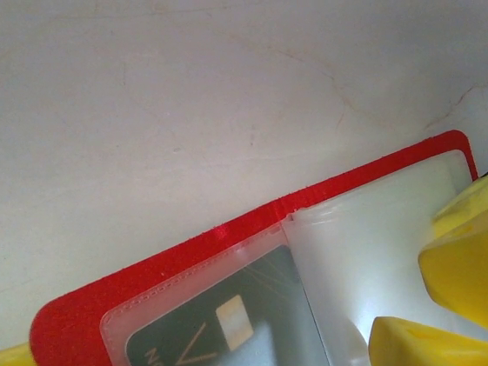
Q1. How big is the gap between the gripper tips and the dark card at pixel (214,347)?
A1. 18 mm

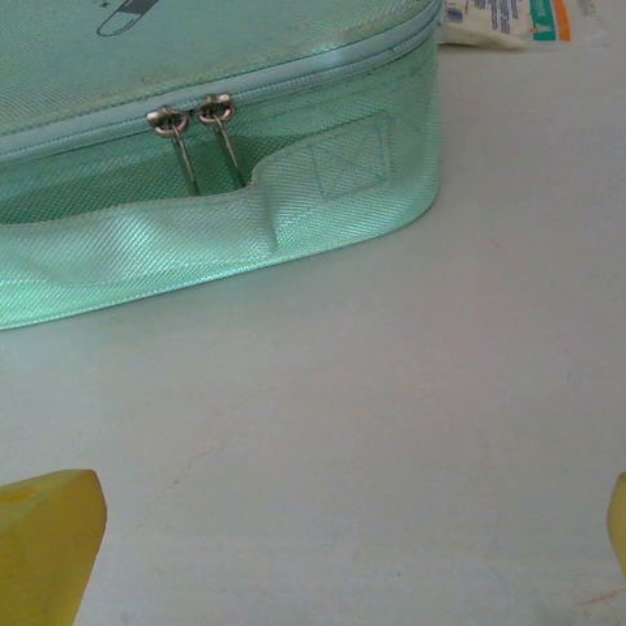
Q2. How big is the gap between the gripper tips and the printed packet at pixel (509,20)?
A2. 336 mm

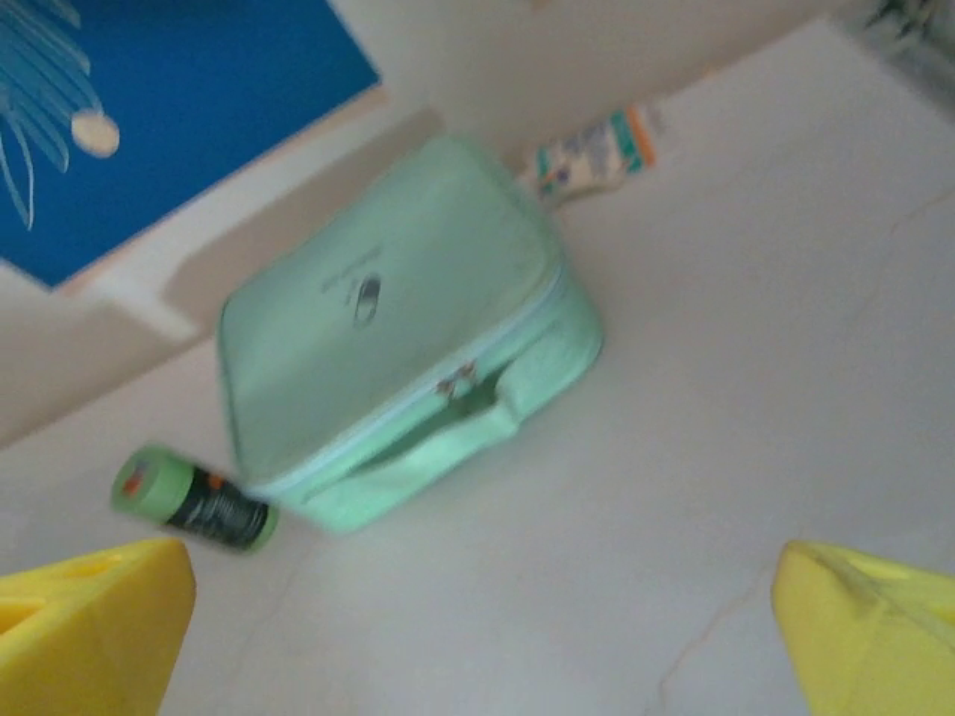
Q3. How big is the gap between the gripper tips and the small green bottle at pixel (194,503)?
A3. 363 mm

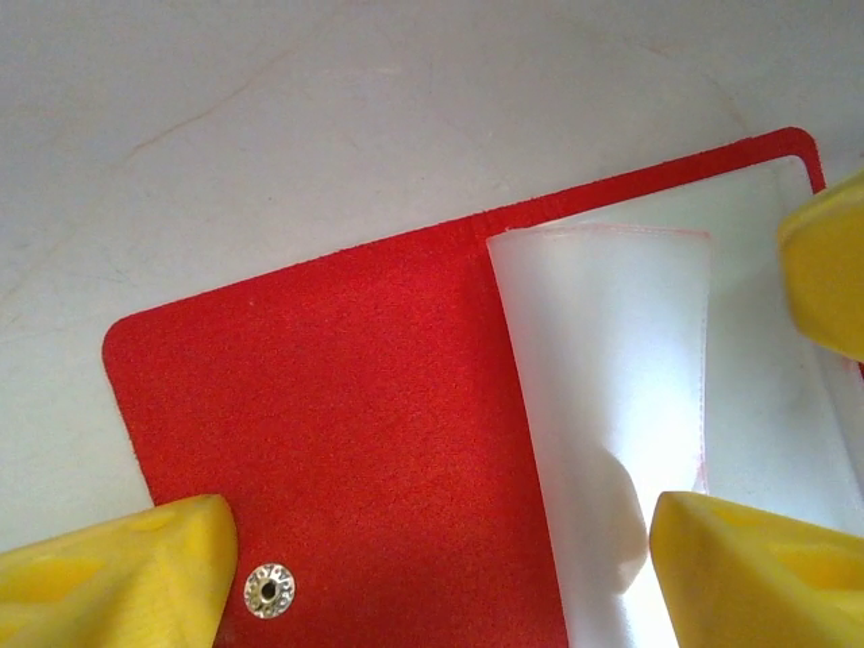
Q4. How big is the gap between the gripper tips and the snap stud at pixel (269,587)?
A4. 34 mm

